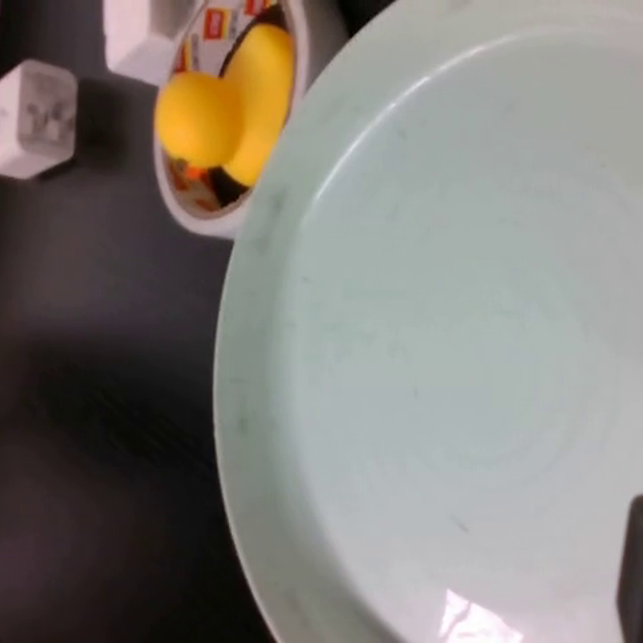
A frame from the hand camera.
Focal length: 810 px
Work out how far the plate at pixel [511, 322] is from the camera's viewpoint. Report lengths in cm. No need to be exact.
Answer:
22 cm.
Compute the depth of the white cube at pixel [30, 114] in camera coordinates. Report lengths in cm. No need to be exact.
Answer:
I'd say 40 cm.
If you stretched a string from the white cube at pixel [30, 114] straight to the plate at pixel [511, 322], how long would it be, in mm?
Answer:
Straight line: 295 mm.
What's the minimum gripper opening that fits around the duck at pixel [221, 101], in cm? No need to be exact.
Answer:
Best guess: 4 cm.
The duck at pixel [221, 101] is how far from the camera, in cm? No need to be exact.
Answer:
Close to 27 cm.
